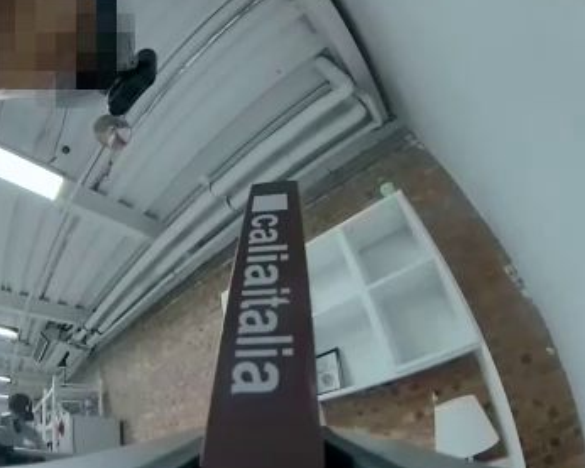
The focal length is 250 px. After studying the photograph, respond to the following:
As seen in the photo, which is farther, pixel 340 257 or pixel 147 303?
pixel 147 303

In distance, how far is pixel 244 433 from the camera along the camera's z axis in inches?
2.50

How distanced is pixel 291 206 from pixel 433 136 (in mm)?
1393

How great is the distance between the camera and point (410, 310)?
1.001m

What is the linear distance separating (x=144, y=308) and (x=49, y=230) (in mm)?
1223

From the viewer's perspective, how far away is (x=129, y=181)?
176.1 centimetres

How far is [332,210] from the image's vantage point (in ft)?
5.205

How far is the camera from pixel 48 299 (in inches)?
91.60

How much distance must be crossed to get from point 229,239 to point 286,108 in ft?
3.365

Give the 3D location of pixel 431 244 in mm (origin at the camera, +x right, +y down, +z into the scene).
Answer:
(482, 19, 849)

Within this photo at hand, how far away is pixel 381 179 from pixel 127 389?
2.967 meters

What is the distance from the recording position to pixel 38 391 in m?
2.584

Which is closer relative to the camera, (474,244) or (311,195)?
(474,244)

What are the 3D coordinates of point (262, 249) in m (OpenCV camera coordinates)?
(-0.014, 0.007, 0.123)

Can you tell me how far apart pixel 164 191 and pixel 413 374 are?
6.706 ft

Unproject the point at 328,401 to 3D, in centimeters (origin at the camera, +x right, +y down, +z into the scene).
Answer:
(19.1, 77.9, 103.6)

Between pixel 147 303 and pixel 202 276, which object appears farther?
pixel 147 303

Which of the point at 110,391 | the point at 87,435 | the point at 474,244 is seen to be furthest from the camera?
the point at 110,391

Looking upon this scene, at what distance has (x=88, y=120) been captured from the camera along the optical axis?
1325 mm

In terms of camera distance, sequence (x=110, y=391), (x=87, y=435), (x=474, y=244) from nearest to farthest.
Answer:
(x=474, y=244) < (x=87, y=435) < (x=110, y=391)

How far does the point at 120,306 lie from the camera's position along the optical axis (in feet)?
7.075

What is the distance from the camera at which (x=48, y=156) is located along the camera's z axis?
4.387 ft

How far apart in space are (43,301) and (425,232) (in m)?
3.889
